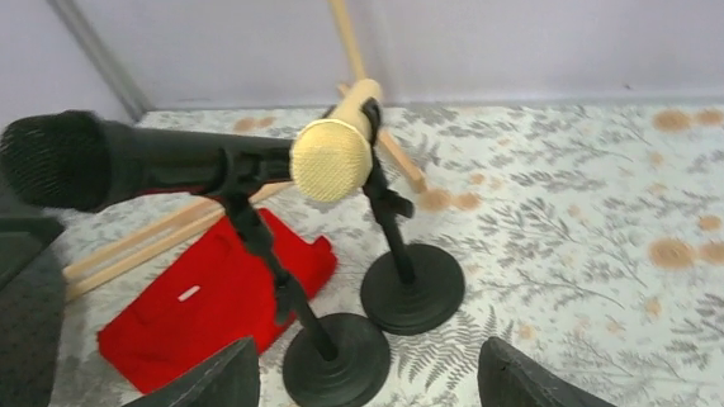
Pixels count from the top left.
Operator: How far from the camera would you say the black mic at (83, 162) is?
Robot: Approximately 25.3 centimeters
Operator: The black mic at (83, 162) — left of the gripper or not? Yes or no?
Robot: Yes
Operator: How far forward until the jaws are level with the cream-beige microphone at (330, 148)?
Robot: Approximately 17.8 centimeters
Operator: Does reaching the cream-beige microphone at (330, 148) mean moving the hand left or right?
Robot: Left
